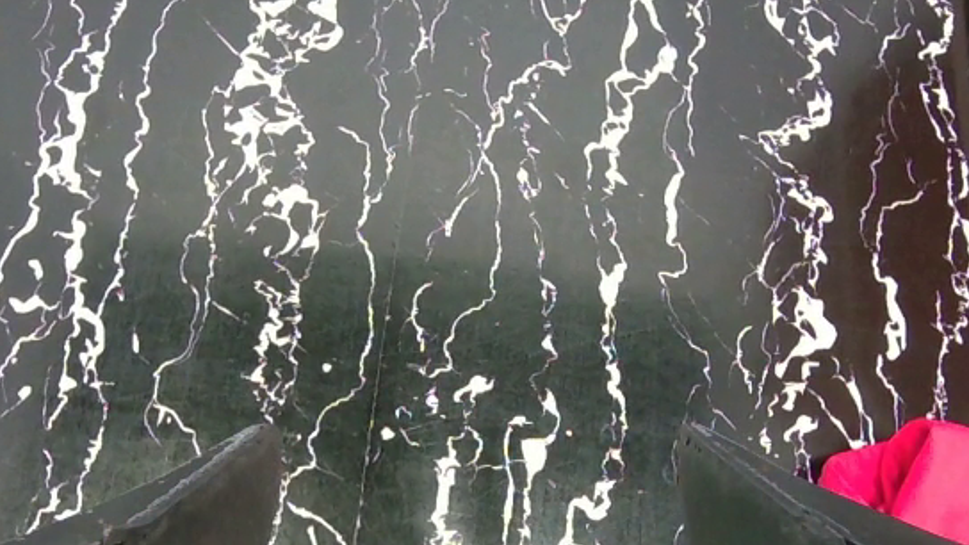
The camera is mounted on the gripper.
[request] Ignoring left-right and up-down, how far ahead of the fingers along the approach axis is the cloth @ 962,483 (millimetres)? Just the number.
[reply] 101
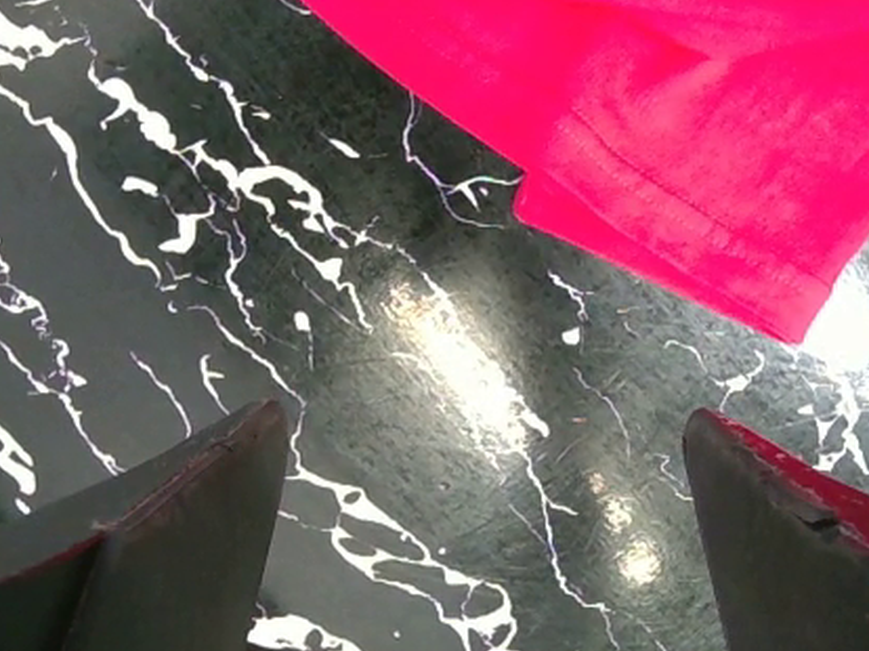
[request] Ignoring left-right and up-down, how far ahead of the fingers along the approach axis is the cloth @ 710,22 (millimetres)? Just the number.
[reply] 121
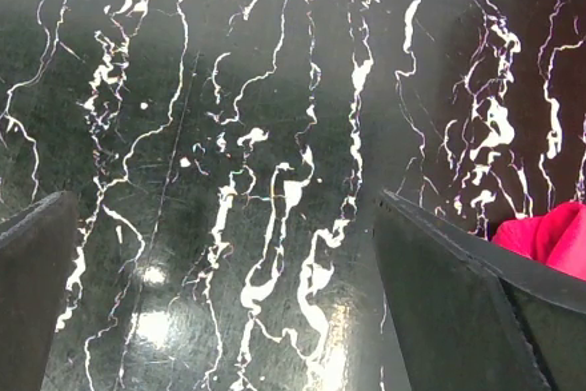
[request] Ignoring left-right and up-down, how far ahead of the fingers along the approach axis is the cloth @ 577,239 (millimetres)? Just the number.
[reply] 102
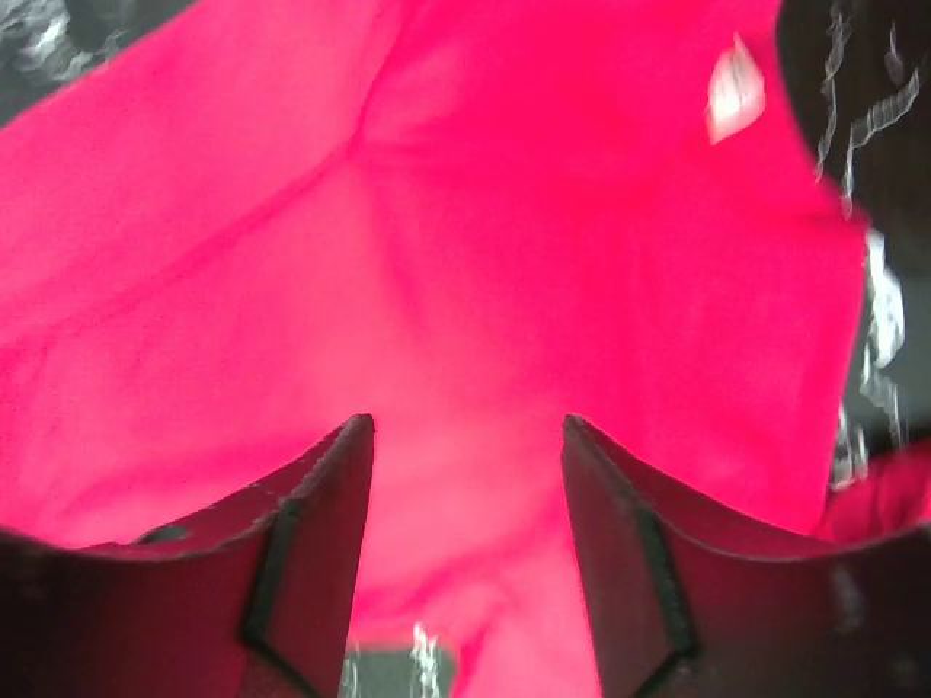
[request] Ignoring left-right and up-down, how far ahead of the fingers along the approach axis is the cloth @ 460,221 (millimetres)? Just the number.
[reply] 150
